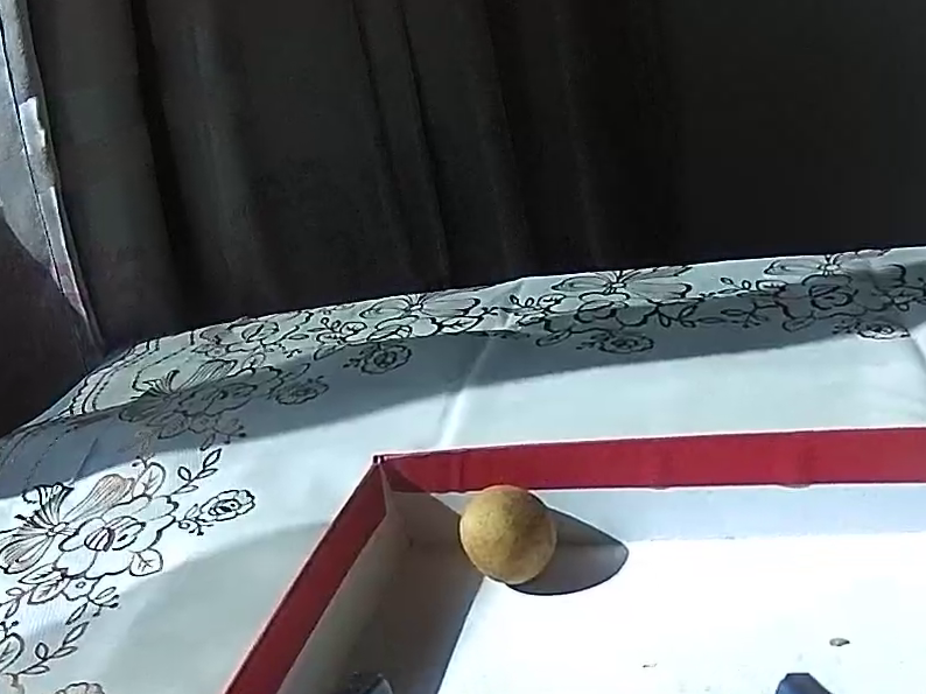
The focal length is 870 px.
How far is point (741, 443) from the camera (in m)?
0.257
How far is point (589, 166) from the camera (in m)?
1.050
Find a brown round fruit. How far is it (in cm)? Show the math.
Pixel: (507, 530)
Edges: (473, 498), (543, 568)
Size in pixels = sqrt((543 - 473)**2 + (568 - 498)**2) = 99 px
Actual size ~ 2.9 cm
Distance = focal length * actual size / size in pixels = 870 * 2.9 / 99 = 25.5 cm
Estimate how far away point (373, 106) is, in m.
0.701
